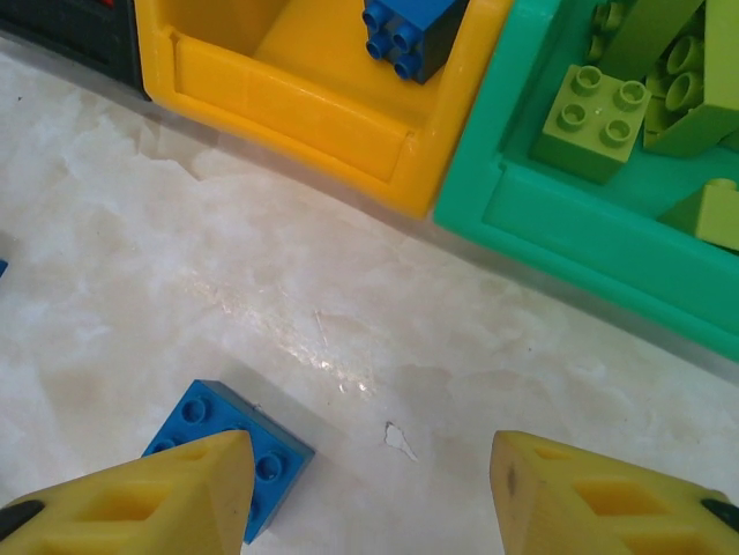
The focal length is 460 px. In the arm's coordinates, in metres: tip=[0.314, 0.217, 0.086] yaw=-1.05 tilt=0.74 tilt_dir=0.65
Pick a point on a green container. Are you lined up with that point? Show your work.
Green container: pixel (577, 220)
Going straight down, the gripper lands at: (394, 437)
Gap right in the image ≈ 0.058 m
Gap up in the image ≈ 0.063 m
Image right, in the arm's axes = (cos(yaw), sin(yaw)) = (cos(-1.05), sin(-1.05)) = (0.498, -0.867)
Image up, in the arm's axes = (-sin(yaw), cos(yaw)) = (0.867, 0.498)
Move = gap right * image right + gap up * image up = 0.058 * (0.498, -0.867) + 0.063 * (0.867, 0.498) = (0.084, -0.019) m
Target = tip + move = (0.314, 0.217) + (0.084, -0.019) = (0.398, 0.198) m
Distance to move = sqrt(0.084^2 + (-0.019)^2) = 0.086 m
Lined up (within 0.02 m)? 0.086 >= 0.02, so no
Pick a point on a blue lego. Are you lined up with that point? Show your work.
Blue lego: pixel (410, 29)
Going straight down, the gripper lands at: (394, 437)
Gap right in the image ≈ 0.010 m
Gap up in the image ≈ 0.146 m
Image right, in the arm's axes = (cos(yaw), sin(yaw)) = (cos(-1.05), sin(-1.05)) = (0.498, -0.867)
Image up, in the arm's axes = (-sin(yaw), cos(yaw)) = (0.867, 0.498)
Move = gap right * image right + gap up * image up = 0.010 * (0.498, -0.867) + 0.146 * (0.867, 0.498) = (0.132, 0.064) m
Target = tip + move = (0.314, 0.217) + (0.132, 0.064) = (0.446, 0.281) m
Distance to move = sqrt(0.132^2 + 0.064^2) = 0.147 m
Lined up (within 0.02 m)? 0.147 >= 0.02, so no
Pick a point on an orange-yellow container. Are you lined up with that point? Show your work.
Orange-yellow container: pixel (300, 104)
Going straight down, the gripper lands at: (394, 437)
Gap right in the image ≈ -0.027 m
Gap up in the image ≈ 0.109 m
Image right, in the arm's axes = (cos(yaw), sin(yaw)) = (cos(-1.05), sin(-1.05)) = (0.498, -0.867)
Image up, in the arm's axes = (-sin(yaw), cos(yaw)) = (0.867, 0.498)
Move = gap right * image right + gap up * image up = -0.027 * (0.498, -0.867) + 0.109 * (0.867, 0.498) = (0.081, 0.078) m
Target = tip + move = (0.314, 0.217) + (0.081, 0.078) = (0.395, 0.295) m
Distance to move = sqrt(0.081^2 + 0.078^2) = 0.112 m
Lined up (within 0.02 m)? 0.112 >= 0.02, so no
